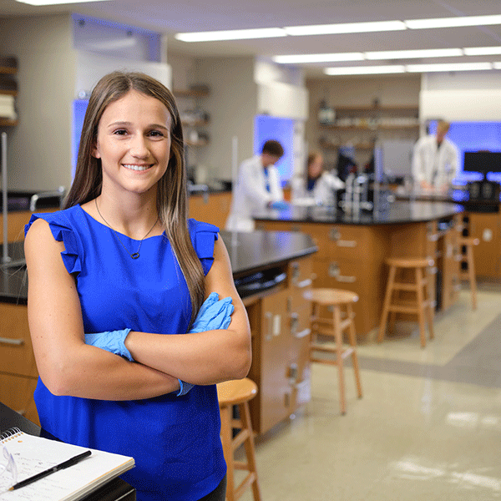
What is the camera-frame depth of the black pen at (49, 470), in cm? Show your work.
Edge pixels: (9, 490), (91, 452)
True size across the view ≈ 14.2 cm
Size in pixels = √((91 − 9)² + (490 − 452)²) = 90 px
Focal length ≈ 650 px
Distance from the camera = focal length × true size ÷ size in pixels = 650 × 14.2 ÷ 90 = 102.6 cm
